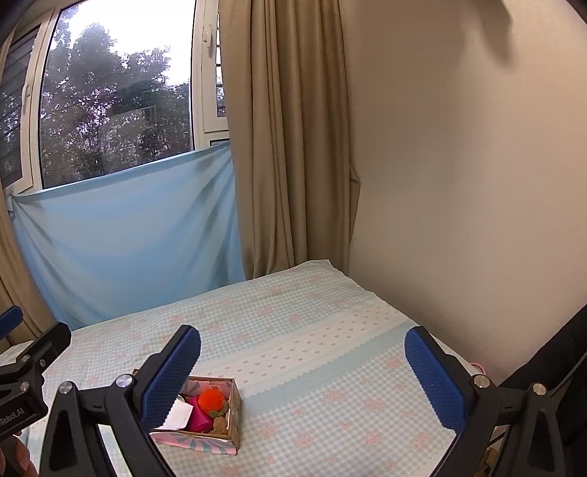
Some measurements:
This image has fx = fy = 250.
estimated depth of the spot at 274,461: 0.387m.
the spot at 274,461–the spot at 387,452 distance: 0.267m.
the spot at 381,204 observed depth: 0.990m.
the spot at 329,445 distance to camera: 0.415m.
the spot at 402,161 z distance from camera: 0.826m.
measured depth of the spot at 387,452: 0.365m.
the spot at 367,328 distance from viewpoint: 0.744m.
